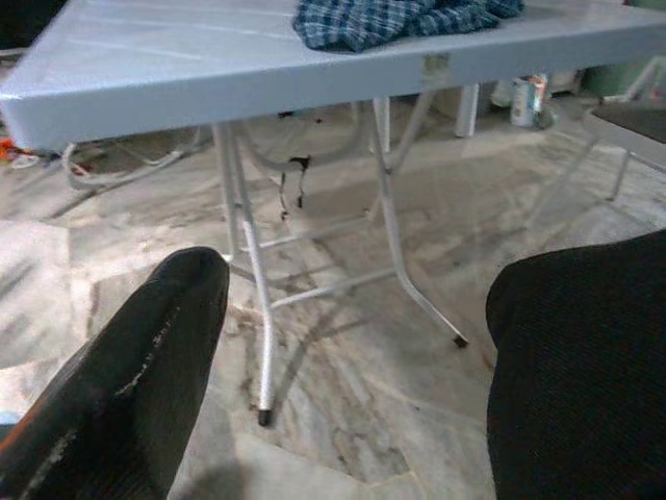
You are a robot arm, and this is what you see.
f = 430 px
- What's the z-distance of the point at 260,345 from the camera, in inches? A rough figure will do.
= 42
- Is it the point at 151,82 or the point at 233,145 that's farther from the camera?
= point at 233,145
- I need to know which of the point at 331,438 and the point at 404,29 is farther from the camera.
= point at 331,438
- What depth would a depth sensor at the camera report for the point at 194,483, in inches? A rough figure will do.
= 32
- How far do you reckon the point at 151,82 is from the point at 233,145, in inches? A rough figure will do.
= 16
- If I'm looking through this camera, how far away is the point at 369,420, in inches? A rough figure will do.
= 35
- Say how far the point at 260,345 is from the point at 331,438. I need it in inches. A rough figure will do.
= 12
